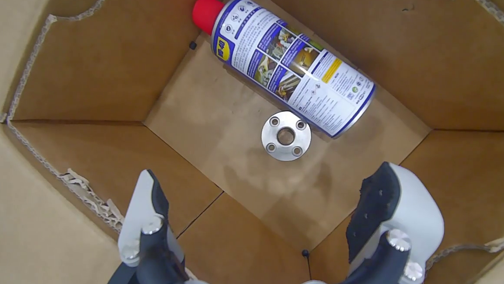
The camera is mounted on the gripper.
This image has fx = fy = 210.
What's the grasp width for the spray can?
5.8 centimeters.
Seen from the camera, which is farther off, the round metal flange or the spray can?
The round metal flange.
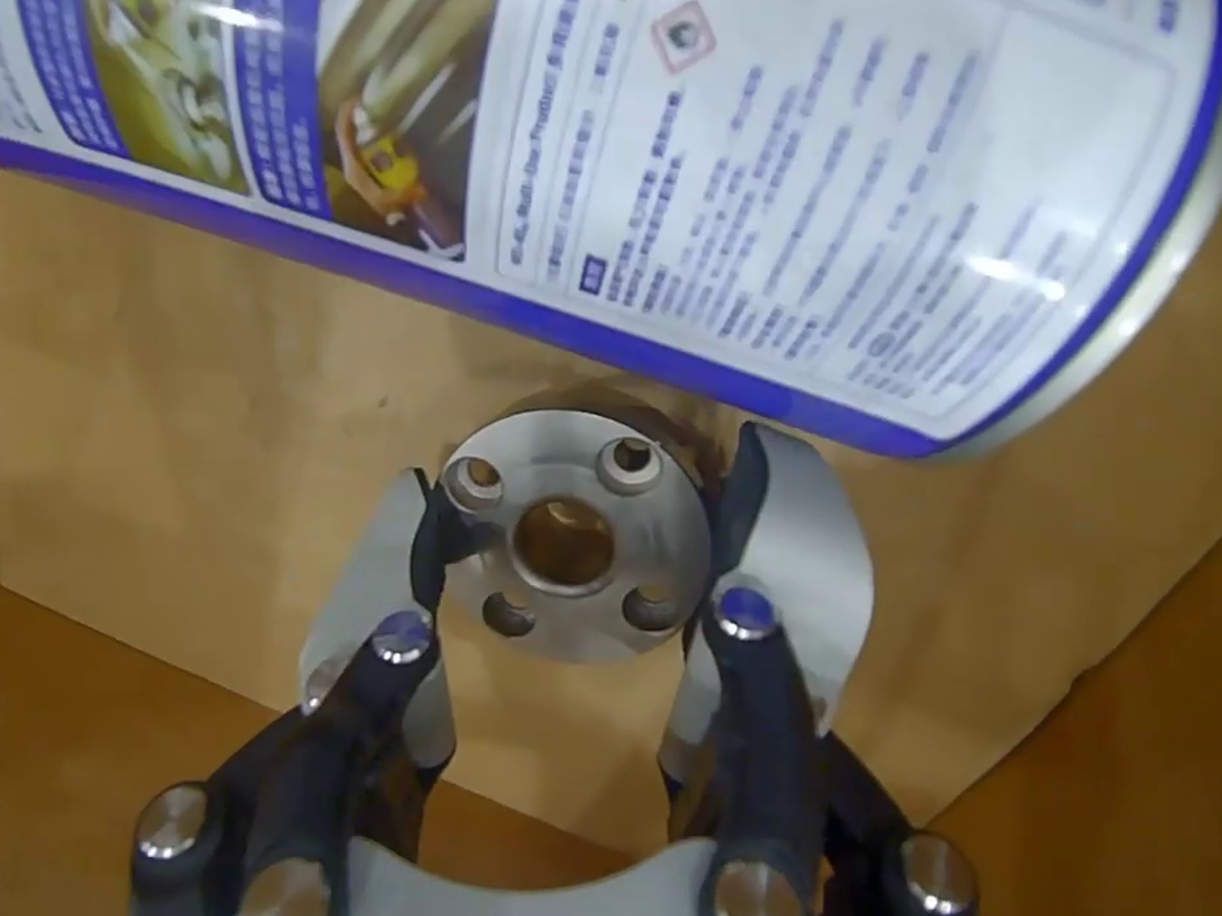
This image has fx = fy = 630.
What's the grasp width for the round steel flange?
3.8 centimeters.
